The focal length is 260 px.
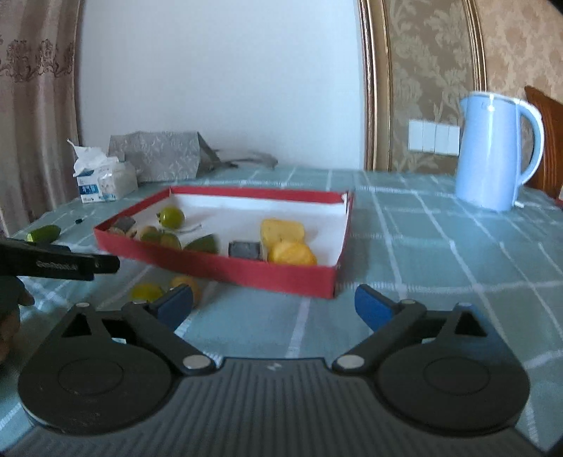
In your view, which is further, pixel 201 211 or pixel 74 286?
pixel 201 211

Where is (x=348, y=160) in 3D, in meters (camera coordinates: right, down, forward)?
(0.245, -0.204, 0.822)

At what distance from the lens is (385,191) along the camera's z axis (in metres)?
0.50

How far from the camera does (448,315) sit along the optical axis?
72mm

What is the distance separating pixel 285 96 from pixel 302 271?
28.67 inches

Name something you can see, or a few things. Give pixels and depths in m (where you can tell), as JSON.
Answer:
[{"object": "light-blue kettle", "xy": [493, 152], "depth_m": 0.369}, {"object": "yellow fruit", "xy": [187, 281]}, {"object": "red box", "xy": [225, 264], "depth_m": 0.237}]

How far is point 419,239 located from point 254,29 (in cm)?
82.5

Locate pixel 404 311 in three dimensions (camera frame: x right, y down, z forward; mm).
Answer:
(46, 31, 81)

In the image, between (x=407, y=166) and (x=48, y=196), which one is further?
(x=48, y=196)

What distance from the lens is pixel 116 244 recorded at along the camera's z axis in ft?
0.95

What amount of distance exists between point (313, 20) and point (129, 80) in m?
0.76

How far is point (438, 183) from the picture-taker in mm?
540

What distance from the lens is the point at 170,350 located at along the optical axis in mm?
60

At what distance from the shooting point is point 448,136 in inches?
24.87

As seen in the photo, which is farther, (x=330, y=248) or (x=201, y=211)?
(x=201, y=211)

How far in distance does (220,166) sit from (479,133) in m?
0.66

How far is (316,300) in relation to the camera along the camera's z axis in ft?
0.73

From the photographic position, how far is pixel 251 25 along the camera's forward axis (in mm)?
706
